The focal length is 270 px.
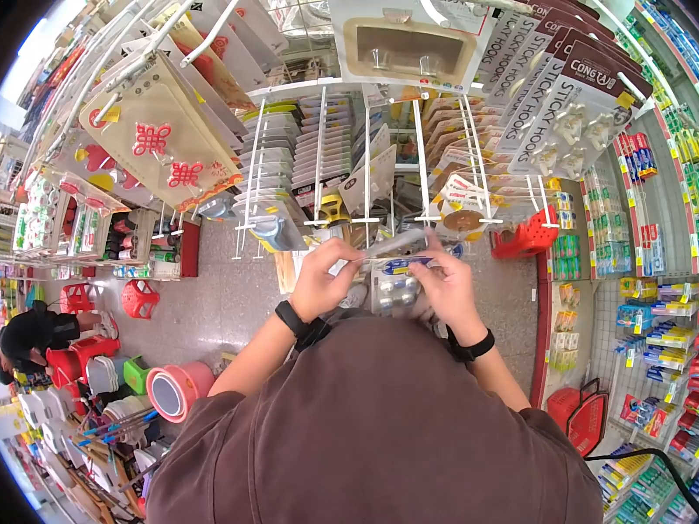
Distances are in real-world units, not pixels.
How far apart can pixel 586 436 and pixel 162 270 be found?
9.823 ft

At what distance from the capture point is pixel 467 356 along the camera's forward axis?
0.343 m

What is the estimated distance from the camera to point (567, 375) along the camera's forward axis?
1.198m

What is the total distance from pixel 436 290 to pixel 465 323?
67mm

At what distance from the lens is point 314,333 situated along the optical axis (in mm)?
418

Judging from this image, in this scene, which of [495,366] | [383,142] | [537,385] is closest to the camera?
[495,366]

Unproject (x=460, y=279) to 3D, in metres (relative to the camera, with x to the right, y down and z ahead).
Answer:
(0.156, 0.024, 0.358)

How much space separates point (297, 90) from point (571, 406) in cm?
188.0

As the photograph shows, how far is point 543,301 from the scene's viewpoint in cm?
137.5

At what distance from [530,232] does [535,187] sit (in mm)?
961

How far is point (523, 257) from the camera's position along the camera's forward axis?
4.846 feet

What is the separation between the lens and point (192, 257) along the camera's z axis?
161.0 centimetres

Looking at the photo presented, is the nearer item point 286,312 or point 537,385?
point 286,312

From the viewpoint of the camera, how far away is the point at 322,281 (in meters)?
0.375

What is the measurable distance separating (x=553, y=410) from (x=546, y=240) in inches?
38.58

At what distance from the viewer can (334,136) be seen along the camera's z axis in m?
0.433

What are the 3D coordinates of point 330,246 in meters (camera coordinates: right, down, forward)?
(-0.026, -0.021, 0.365)

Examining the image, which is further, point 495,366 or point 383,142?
point 383,142

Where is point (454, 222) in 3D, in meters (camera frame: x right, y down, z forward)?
(0.193, -0.074, 0.468)

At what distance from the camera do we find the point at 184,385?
1.285 m

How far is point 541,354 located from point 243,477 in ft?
5.822

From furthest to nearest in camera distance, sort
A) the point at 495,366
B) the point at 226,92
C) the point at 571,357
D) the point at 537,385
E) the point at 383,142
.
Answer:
the point at 537,385 → the point at 571,357 → the point at 383,142 → the point at 495,366 → the point at 226,92
